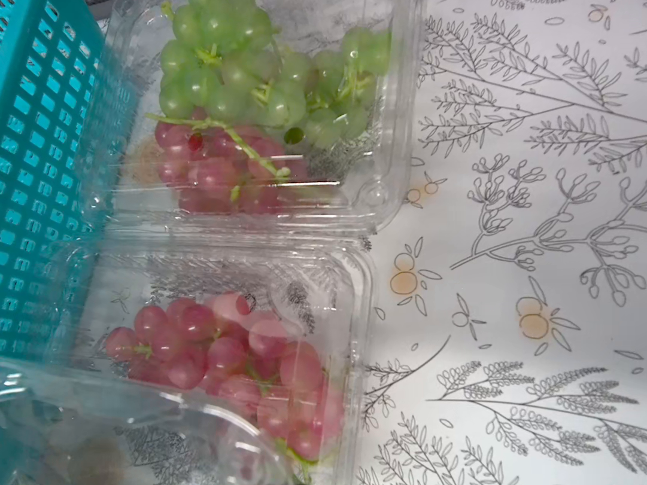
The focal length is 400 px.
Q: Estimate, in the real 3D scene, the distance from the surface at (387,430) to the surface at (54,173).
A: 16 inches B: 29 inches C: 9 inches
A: C: 9 inches
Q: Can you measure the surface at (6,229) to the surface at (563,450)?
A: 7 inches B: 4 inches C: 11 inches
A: C: 11 inches
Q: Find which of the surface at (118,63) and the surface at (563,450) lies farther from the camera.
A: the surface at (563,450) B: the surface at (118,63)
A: B: the surface at (118,63)
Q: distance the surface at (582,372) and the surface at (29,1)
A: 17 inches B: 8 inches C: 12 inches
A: C: 12 inches
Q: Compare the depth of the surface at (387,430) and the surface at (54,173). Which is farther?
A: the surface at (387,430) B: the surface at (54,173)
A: B: the surface at (54,173)
